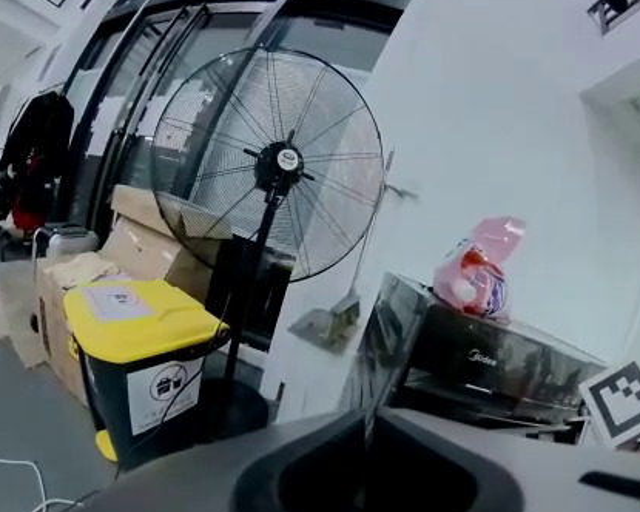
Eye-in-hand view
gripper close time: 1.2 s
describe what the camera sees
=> A tilted wrist-camera view of a room with a large black pedestal fan, a dark bin with a yellow lid, cardboard boxes, and a pink plastic bag on top of a black Midea appliance.
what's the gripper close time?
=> 1.2 s
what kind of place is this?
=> It's an indoor room with white walls, a grey floor and dark-framed glass doors.
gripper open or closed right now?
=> Looks closed
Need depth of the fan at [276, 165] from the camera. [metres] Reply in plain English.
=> 0.763 metres or so.
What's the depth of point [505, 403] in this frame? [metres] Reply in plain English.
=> It's about 0.234 metres away.
